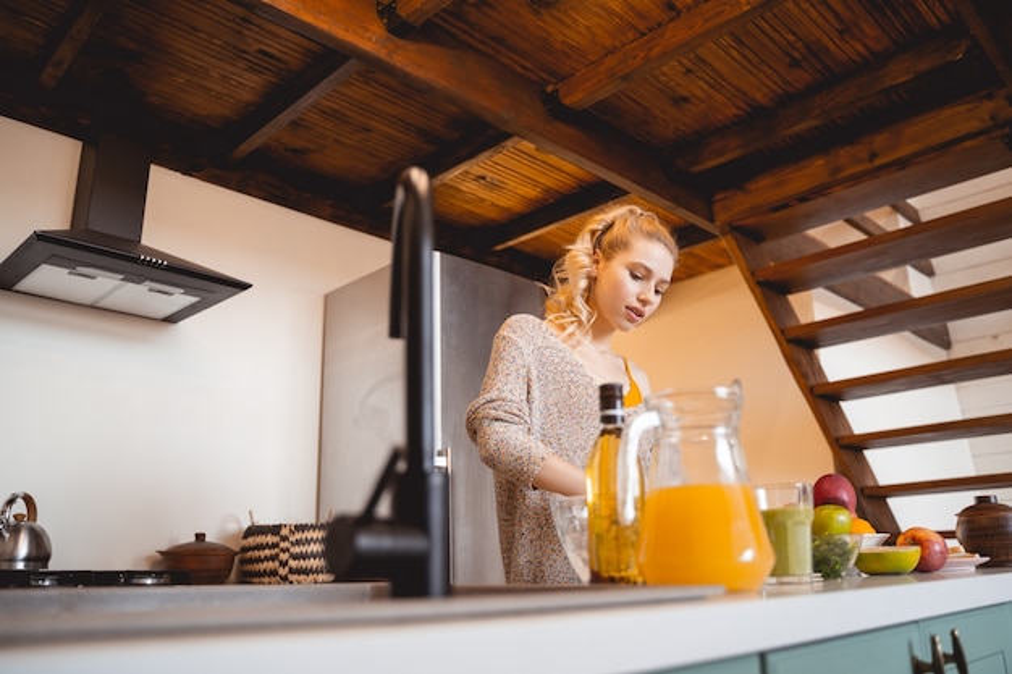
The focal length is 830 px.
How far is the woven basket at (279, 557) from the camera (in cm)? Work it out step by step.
Opposite edges: (237, 578), (334, 578)
Physical size ≈ 35.1 cm
Apparent size = 334 - 237 = 97 px
Distance = focal length × physical size / apparent size = 830 × 35.1 / 97 = 300.3 cm
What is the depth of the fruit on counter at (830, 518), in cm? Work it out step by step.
Opposite edges: (812, 520), (853, 520)
Physical size ≈ 6.3 cm
Apparent size = 853 - 812 = 41 px
Distance = focal length × physical size / apparent size = 830 × 6.3 / 41 = 127.5 cm
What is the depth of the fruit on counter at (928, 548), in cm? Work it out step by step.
Opposite edges: (896, 545), (948, 545)
Physical size ≈ 9.8 cm
Apparent size = 948 - 896 = 52 px
Distance = focal length × physical size / apparent size = 830 × 9.8 / 52 = 156.4 cm
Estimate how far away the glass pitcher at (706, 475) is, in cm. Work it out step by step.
Opposite edges: (732, 383), (732, 592)
Physical size ≈ 21.0 cm
Apparent size = 592 - 383 = 209 px
Distance = focal length × physical size / apparent size = 830 × 21.0 / 209 = 83.4 cm
